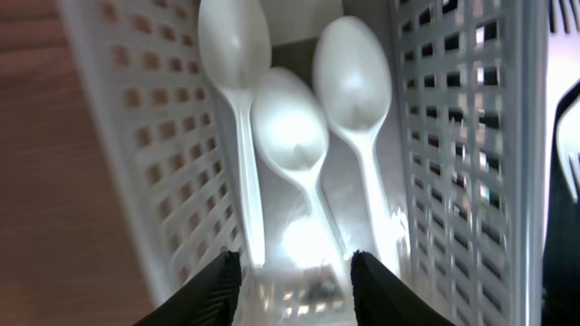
Someone named the side of the white plastic spoon at (x=288, y=123) that the white fork at (x=563, y=75) is on and got it wrong. Which side did they name, left or right?
A. right
B. left

B

Would nudging the white fork at (x=563, y=75) a little to the right in the camera's view make the gap between the white fork at (x=563, y=75) and the gripper smaller or larger?
A. smaller
B. larger

B

